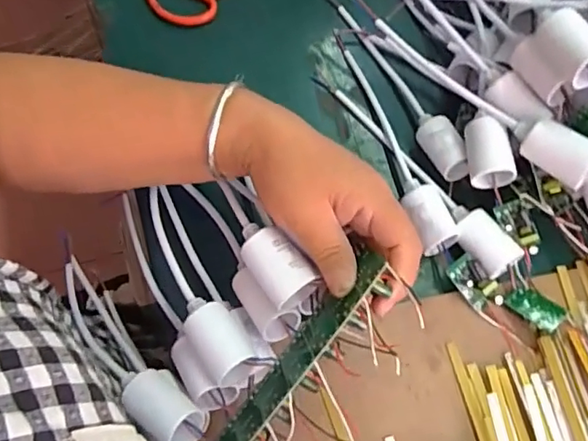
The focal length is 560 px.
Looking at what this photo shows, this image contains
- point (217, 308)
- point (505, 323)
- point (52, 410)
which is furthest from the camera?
point (505, 323)

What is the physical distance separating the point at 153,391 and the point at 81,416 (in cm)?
7.5

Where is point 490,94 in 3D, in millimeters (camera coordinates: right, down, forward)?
(135, -86, 381)

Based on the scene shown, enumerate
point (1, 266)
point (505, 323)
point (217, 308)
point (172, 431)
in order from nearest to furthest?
point (1, 266) → point (172, 431) → point (217, 308) → point (505, 323)

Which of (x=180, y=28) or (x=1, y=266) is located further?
(x=180, y=28)

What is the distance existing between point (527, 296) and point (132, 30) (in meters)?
0.376

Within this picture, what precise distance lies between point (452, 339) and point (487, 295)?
0.125ft

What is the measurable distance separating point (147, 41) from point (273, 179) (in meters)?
0.240

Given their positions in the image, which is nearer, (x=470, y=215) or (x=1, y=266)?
(x=1, y=266)

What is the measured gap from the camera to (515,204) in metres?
0.377

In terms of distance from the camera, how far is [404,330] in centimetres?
38.0

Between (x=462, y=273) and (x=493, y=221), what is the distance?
4.2cm

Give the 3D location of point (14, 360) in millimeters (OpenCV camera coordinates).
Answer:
(-115, 58, 230)

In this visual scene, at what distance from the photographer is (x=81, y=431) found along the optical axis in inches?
9.20

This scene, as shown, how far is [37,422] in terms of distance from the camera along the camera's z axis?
0.727 ft

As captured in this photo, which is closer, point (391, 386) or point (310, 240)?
point (310, 240)

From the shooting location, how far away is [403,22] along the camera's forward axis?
0.459m

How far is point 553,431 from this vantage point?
13.74 inches

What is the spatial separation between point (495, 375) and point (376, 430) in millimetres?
87

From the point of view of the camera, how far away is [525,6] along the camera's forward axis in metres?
0.376

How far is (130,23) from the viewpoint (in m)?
0.473

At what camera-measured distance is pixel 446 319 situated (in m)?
0.381

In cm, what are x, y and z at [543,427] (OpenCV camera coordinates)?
(15.7, 13.0, 35.0)
